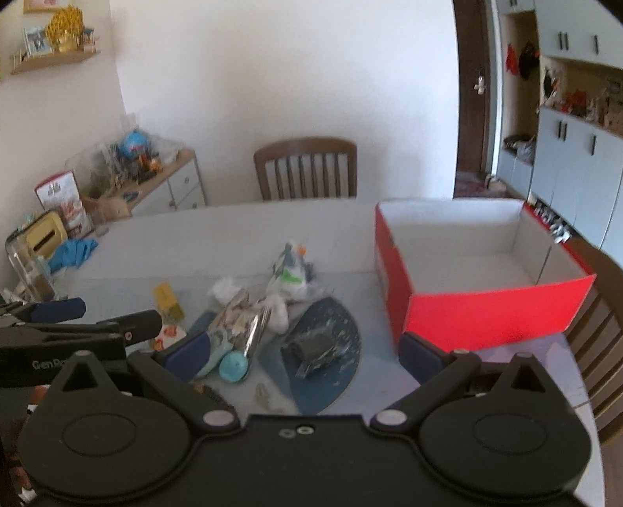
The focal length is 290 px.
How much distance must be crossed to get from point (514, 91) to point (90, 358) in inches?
133.68

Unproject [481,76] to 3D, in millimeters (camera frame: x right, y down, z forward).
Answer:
(1746, -1843, 2228)

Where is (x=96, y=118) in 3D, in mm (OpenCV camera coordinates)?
(-976, -634, 964)

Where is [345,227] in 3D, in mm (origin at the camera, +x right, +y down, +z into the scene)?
(70, -55, 605)

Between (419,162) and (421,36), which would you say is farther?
(419,162)

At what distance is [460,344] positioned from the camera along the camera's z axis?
0.308 metres

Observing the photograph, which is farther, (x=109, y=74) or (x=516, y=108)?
(x=516, y=108)

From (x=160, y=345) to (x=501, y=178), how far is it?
325.1 centimetres

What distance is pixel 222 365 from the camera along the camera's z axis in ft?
1.035

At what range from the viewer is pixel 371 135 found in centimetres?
126.4

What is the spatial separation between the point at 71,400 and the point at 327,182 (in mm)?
1347

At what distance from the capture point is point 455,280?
43.2 centimetres

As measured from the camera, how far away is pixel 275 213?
0.692 meters

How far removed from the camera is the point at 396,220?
1.471ft

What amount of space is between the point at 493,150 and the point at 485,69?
35.32 inches

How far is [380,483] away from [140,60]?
164.4 cm

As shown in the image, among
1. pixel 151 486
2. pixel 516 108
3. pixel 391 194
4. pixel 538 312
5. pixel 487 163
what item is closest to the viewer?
pixel 151 486

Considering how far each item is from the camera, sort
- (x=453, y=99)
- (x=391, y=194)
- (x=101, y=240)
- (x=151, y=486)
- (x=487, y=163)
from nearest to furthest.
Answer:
(x=151, y=486), (x=101, y=240), (x=453, y=99), (x=391, y=194), (x=487, y=163)

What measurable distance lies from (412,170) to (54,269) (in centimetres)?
150.8

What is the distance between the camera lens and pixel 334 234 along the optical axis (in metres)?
0.585

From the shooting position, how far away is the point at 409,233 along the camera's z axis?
0.459 m

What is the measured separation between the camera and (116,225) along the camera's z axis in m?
0.779

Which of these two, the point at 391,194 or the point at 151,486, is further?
the point at 391,194
